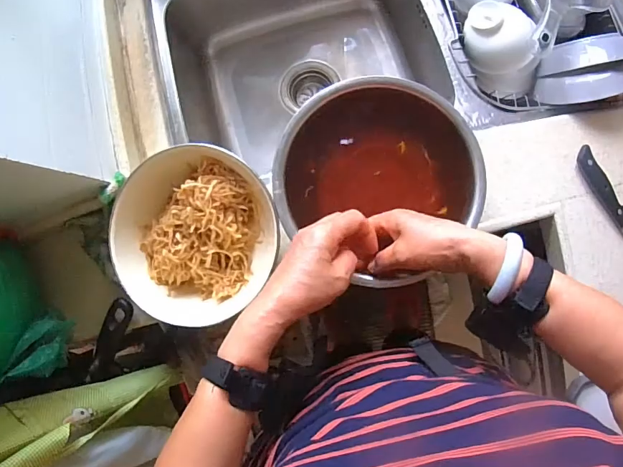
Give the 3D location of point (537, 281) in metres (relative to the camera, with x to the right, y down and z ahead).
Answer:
(0.202, 0.040, 0.354)

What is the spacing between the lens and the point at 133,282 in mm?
490

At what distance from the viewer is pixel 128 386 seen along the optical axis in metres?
0.507

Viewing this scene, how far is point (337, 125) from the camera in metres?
0.487

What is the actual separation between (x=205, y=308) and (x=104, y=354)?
0.668 feet

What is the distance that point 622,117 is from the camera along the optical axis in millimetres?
505

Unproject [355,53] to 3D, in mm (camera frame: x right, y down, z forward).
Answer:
(81, -337, 769)

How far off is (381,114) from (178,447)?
40.1 cm

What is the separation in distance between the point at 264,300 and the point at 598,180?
0.462 metres

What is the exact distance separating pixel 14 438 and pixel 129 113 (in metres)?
0.435

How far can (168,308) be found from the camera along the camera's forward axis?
0.490 meters

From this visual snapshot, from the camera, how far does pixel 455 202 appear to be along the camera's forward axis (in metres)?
0.483

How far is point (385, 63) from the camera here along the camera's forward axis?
74.9 centimetres

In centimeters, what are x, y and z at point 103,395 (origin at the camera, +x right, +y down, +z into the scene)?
(-25.3, 19.3, 46.5)

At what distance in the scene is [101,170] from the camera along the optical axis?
18.86 inches

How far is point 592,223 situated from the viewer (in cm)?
51.0
